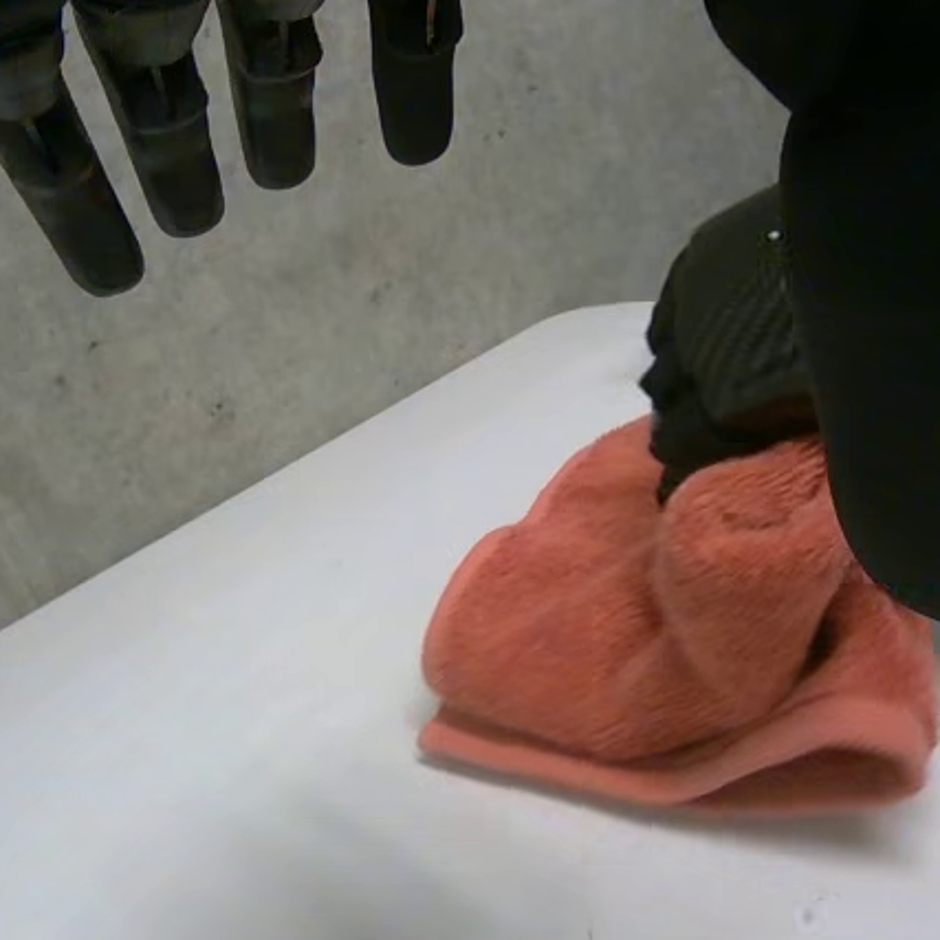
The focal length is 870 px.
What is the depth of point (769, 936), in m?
0.227
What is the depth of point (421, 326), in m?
0.901
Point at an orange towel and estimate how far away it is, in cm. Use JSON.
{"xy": [701, 652], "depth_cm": 25.1}
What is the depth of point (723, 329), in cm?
24.8
